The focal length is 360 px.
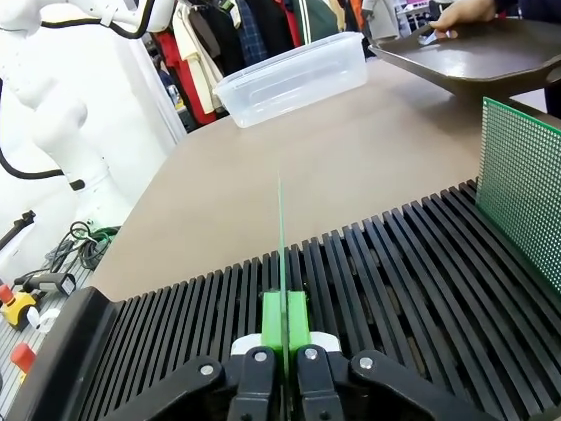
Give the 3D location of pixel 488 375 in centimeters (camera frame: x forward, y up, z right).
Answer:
(12.4, -7.0, 8.8)

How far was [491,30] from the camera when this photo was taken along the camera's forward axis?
485 mm

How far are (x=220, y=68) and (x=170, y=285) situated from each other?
5.899 feet

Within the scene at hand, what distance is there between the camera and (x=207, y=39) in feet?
5.754

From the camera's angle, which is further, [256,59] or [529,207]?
[256,59]

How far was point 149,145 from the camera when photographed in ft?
6.141

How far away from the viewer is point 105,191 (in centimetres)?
84.6

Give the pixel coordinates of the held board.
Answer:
(283,256)

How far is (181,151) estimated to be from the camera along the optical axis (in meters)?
0.791

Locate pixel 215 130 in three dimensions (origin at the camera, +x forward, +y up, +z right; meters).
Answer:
(0.851, 0.194, -0.158)

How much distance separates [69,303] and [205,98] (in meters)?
1.816

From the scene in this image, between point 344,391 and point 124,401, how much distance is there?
157 millimetres

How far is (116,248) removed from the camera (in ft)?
1.482

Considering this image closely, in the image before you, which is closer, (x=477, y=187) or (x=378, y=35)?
(x=477, y=187)

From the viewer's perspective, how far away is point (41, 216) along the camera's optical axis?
1939mm

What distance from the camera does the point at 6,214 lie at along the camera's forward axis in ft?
6.337

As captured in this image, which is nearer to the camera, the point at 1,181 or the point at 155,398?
the point at 155,398

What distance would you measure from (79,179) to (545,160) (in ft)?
3.037
